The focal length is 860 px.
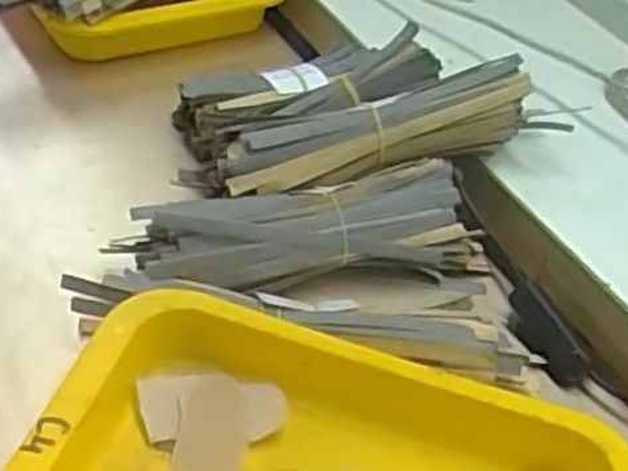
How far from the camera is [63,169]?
539 millimetres

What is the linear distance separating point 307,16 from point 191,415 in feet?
1.251

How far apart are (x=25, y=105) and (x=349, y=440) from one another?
0.332 meters

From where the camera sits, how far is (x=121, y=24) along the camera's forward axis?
0.596 meters

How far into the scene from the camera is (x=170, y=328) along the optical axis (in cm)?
41.5

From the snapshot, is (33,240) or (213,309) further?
(33,240)

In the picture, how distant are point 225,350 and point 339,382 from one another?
0.058 m

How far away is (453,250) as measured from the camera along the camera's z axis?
0.493 metres

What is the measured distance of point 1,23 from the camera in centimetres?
61.7

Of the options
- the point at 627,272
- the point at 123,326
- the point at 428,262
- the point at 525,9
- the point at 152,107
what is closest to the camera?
the point at 123,326

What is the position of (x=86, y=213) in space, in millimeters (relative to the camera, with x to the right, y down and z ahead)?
(-136, -13, 510)

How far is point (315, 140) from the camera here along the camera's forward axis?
1.618ft

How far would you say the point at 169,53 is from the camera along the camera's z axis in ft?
2.135

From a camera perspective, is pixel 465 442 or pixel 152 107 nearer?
pixel 465 442

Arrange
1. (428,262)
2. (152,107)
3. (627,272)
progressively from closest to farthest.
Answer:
(428,262) → (627,272) → (152,107)

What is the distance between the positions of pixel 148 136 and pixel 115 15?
93mm

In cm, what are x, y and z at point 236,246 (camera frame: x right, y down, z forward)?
(-4.1, 0.6, 44.8)

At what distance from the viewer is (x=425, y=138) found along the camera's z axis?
50.7 cm

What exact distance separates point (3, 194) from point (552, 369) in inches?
13.20

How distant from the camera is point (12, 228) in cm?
49.8

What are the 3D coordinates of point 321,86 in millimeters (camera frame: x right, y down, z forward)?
(5, -98, 562)

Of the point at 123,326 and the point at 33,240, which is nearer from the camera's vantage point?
the point at 123,326

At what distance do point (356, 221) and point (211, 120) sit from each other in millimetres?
123
